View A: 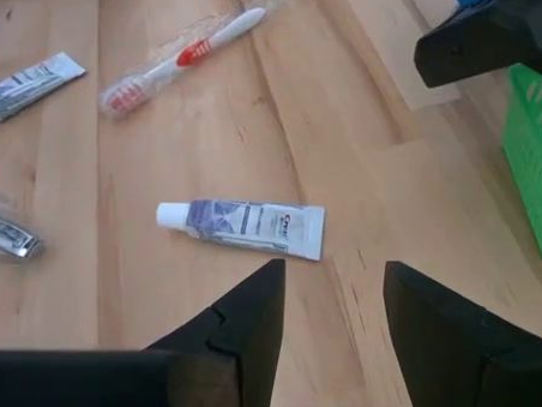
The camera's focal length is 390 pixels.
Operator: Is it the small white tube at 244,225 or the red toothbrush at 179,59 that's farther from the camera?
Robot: red toothbrush
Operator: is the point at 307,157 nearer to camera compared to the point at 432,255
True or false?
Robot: false
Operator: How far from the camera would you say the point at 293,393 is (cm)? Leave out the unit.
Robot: 19.8
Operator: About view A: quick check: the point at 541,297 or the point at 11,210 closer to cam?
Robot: point at 541,297
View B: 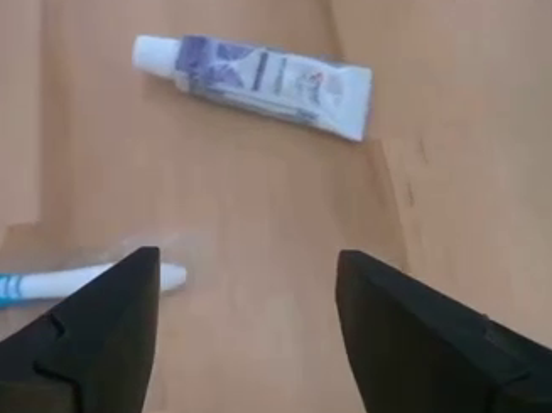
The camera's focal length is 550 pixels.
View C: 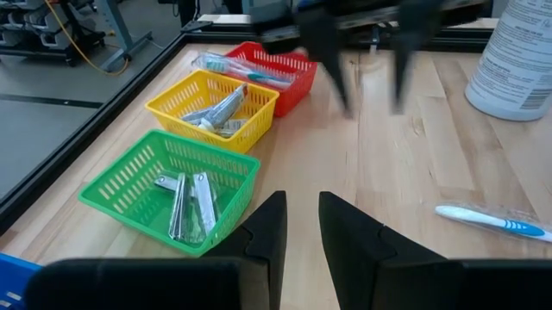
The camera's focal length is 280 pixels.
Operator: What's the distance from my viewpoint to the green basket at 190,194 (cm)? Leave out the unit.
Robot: 31.7
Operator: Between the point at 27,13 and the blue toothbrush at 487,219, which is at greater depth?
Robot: point at 27,13
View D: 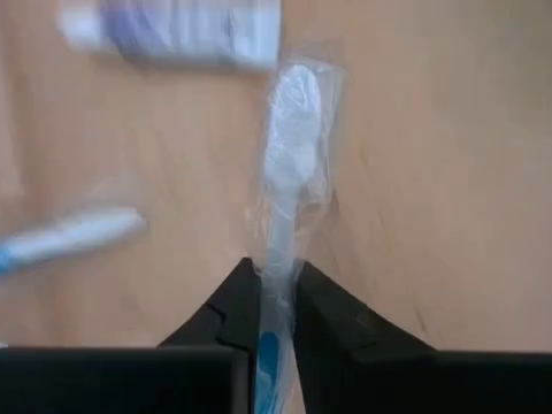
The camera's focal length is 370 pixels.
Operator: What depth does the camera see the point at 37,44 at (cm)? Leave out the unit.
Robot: 19.1
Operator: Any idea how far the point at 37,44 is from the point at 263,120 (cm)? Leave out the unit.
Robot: 13.5
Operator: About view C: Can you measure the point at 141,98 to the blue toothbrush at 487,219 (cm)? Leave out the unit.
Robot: 53.1
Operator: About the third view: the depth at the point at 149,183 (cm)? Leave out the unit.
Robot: 33.9
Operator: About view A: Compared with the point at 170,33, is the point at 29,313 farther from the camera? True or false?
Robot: false
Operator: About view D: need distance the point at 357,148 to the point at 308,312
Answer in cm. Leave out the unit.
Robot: 9.9
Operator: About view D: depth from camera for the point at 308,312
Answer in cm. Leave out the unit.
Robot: 8.0
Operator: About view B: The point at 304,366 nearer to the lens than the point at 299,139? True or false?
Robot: true
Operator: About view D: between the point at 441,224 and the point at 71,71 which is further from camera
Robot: point at 71,71
